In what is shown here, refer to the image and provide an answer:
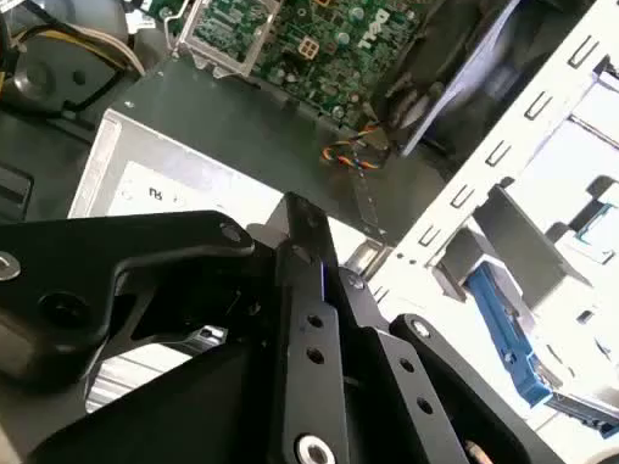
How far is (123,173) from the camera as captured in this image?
210mm

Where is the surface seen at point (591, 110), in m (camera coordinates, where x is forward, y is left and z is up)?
(0.358, -0.203, 0.088)

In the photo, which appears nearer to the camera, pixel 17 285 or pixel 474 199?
pixel 17 285

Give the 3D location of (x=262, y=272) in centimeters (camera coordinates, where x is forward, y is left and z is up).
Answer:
(11.0, 1.1, -0.9)

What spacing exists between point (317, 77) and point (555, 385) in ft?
0.812

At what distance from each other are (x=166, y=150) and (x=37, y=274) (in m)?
0.144

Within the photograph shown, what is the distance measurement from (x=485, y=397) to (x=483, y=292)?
28.6 centimetres

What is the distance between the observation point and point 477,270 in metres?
0.385

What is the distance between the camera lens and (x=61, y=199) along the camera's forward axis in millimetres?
294

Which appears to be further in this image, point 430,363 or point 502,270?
point 502,270

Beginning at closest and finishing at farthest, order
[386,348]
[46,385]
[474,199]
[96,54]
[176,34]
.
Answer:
[46,385] < [386,348] < [474,199] < [176,34] < [96,54]

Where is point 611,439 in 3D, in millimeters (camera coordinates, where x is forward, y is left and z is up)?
(317, -193, -133)

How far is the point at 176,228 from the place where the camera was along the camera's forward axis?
100 mm

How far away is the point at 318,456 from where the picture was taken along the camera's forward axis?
6.2cm

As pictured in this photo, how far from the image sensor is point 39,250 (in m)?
0.075

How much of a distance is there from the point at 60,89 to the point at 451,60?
0.274 metres

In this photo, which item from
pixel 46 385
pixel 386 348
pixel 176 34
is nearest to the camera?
pixel 46 385

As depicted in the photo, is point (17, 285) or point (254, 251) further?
point (254, 251)

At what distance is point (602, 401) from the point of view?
1.025ft

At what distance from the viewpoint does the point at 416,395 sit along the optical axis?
0.083m

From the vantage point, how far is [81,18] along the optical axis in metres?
0.315

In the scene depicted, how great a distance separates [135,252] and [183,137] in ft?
0.444

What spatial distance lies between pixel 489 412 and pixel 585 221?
0.365 m
